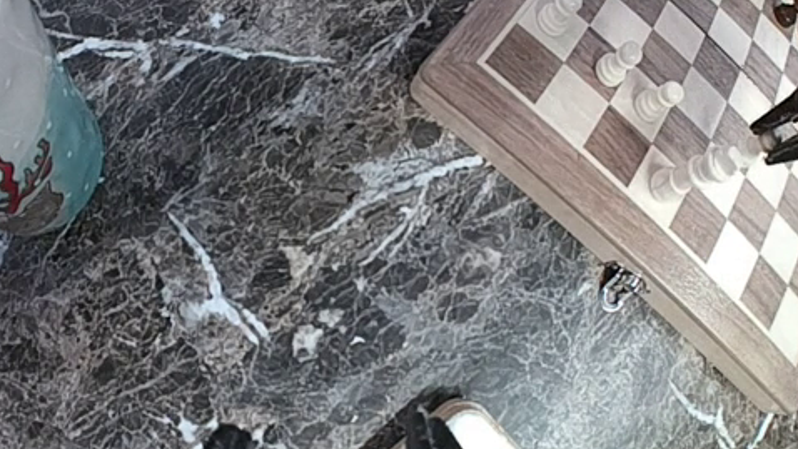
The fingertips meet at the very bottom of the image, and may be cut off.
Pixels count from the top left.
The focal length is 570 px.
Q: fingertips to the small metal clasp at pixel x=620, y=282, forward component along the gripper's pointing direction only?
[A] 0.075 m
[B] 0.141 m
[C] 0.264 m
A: B
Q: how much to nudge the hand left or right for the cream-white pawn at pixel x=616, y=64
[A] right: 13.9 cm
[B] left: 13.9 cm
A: A
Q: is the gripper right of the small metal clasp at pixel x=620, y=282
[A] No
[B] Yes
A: A
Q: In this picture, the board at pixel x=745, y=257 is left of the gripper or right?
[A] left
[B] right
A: B
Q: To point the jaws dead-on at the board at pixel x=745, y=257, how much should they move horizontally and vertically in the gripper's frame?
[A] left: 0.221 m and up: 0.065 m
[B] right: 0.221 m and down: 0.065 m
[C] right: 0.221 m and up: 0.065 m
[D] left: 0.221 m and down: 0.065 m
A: B
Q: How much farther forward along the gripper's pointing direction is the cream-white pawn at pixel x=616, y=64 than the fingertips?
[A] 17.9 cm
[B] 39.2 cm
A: A
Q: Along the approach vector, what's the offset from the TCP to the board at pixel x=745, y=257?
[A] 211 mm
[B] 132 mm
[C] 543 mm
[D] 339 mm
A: B
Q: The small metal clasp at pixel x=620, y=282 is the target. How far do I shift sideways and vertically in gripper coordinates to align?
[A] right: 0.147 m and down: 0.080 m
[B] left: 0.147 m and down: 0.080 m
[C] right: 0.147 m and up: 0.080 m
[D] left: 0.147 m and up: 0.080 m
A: A
